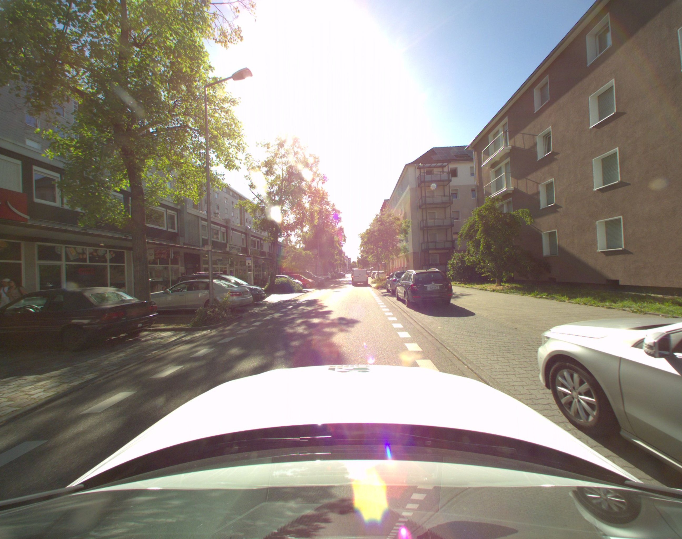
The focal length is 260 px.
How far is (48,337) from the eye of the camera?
584 centimetres

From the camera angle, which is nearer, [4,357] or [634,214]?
[4,357]

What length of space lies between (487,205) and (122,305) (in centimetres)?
1673

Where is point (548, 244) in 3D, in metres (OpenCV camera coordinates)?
(11.66, -1.32, 14.70)

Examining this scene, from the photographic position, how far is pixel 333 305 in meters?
11.7

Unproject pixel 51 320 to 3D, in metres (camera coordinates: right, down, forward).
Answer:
(-6.74, 1.20, 5.85)

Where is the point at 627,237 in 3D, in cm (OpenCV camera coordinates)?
(1128, -120, 1020)

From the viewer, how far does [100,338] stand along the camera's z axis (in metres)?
5.92

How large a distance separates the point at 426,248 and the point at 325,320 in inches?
1030

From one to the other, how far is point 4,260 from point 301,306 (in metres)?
11.7

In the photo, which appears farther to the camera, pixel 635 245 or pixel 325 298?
pixel 325 298

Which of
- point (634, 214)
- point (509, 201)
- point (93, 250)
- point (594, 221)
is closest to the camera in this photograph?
point (634, 214)

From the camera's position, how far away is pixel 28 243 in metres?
10.8

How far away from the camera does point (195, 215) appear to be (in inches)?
873

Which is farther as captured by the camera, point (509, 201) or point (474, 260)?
point (509, 201)

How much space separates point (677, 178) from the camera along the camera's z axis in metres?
8.54

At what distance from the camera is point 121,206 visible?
25.3ft

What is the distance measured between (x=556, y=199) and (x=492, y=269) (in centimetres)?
476

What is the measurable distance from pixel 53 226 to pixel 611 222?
82.2 feet

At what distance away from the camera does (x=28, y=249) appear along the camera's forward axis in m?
10.8

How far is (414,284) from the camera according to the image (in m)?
9.78

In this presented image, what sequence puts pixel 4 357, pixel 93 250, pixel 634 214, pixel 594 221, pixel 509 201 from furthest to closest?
pixel 509 201, pixel 93 250, pixel 594 221, pixel 634 214, pixel 4 357

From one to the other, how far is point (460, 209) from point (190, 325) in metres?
33.2
